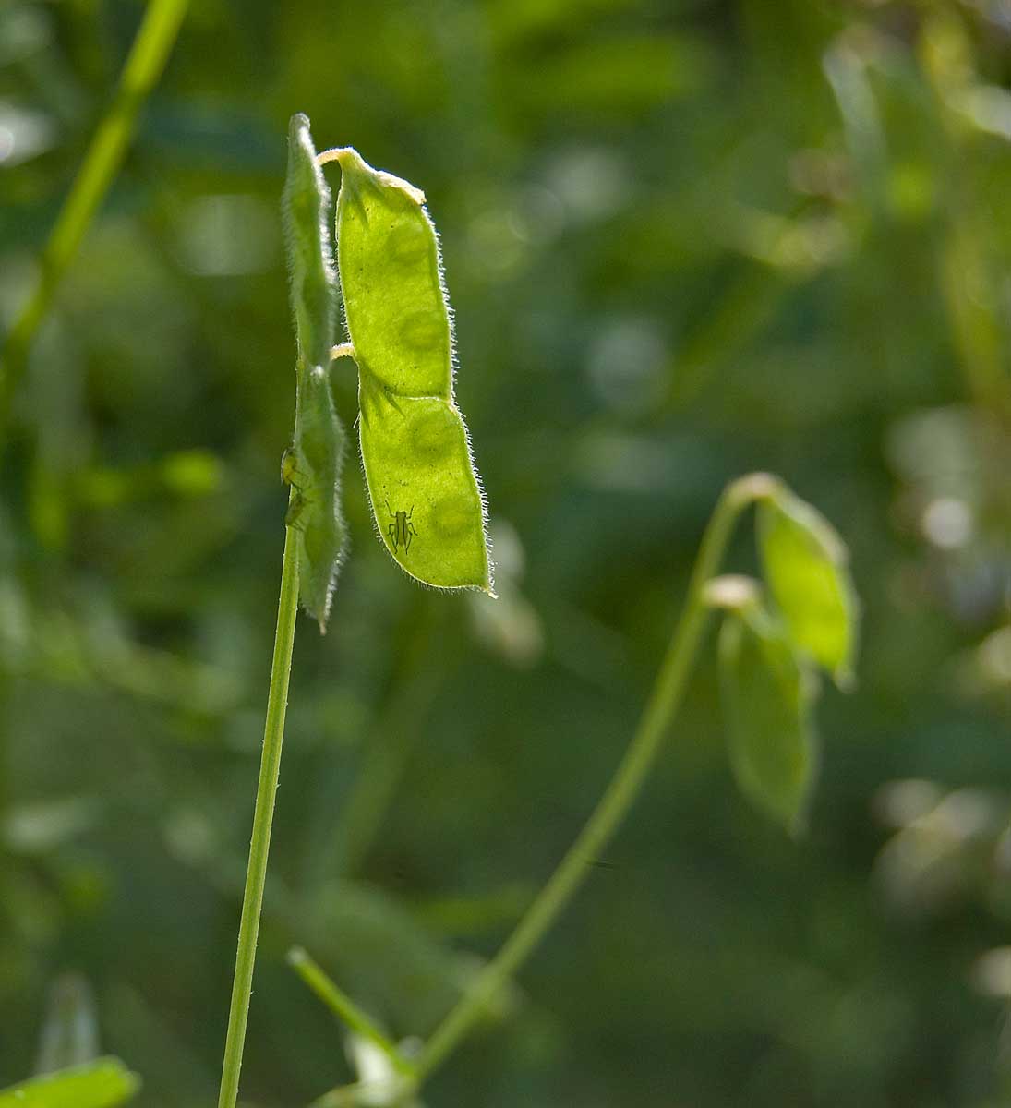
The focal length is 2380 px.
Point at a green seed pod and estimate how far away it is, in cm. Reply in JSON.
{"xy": [313, 381], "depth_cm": 13.3}
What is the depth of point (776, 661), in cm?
19.2
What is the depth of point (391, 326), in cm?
14.3
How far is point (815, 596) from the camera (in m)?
0.194
